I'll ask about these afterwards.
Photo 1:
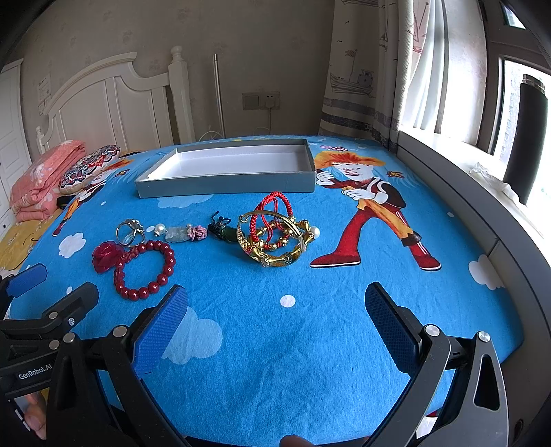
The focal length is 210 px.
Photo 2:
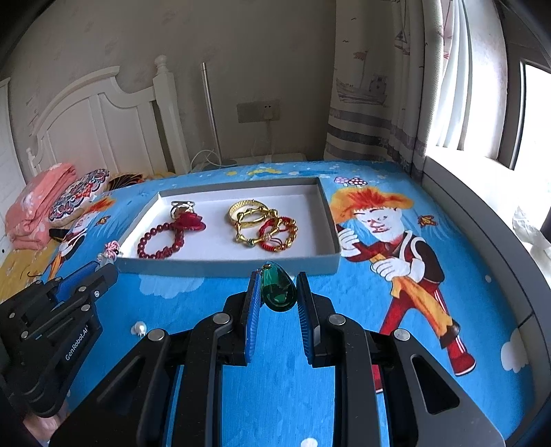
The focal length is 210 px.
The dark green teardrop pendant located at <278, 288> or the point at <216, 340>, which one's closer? point at <216, 340>
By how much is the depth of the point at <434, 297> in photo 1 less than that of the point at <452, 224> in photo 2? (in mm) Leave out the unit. 106
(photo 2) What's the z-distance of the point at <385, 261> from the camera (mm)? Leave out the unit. 227
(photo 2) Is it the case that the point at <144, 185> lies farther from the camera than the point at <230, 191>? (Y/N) Y.
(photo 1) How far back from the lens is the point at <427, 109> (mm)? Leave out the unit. 423
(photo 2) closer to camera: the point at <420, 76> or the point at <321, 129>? point at <420, 76>
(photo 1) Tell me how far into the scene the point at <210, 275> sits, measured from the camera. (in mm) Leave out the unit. 191
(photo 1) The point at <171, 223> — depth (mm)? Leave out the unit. 255
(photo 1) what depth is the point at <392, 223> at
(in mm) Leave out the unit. 241
